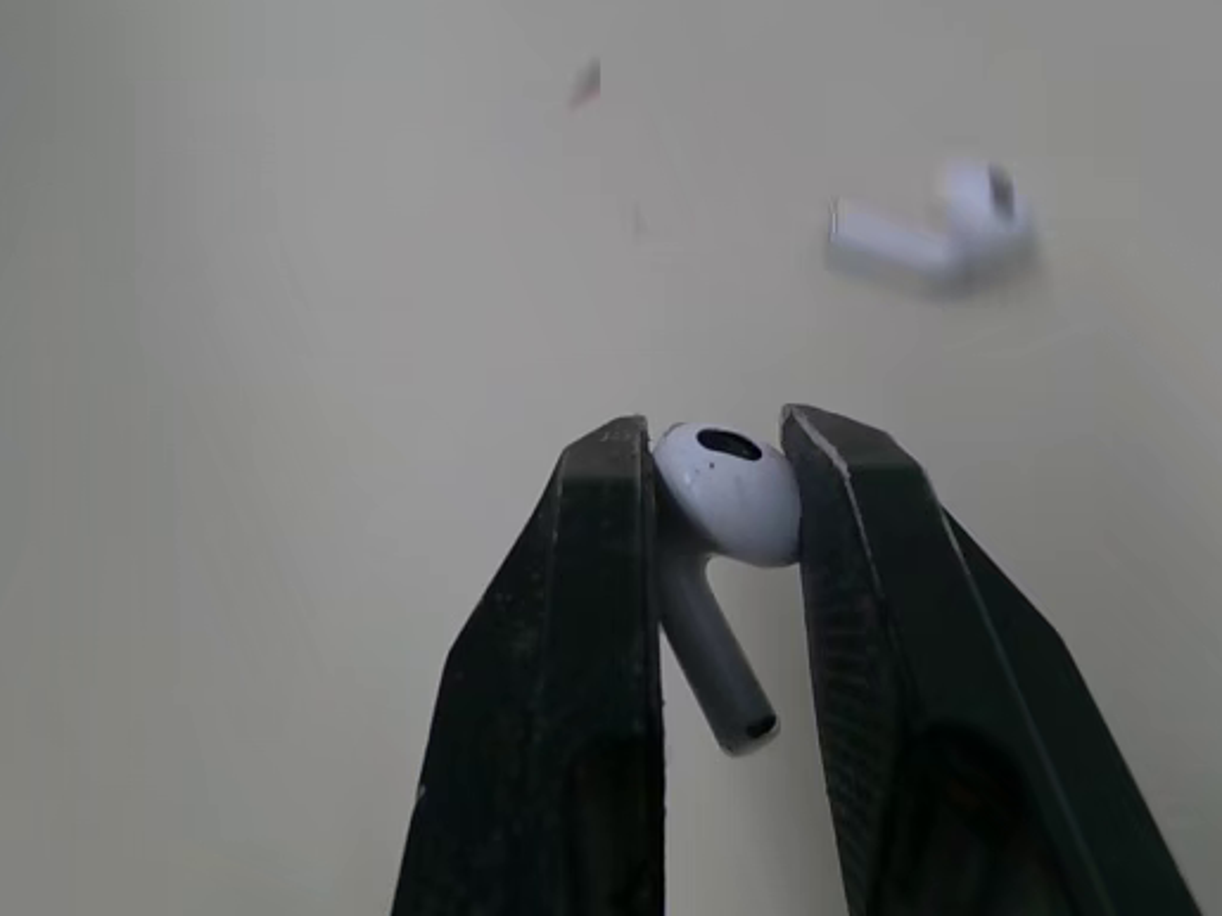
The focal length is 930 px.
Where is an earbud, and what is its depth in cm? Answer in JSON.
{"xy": [988, 221], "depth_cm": 15.9}
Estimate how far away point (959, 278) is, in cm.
15.6
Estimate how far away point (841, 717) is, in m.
0.076
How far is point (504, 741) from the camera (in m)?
0.061
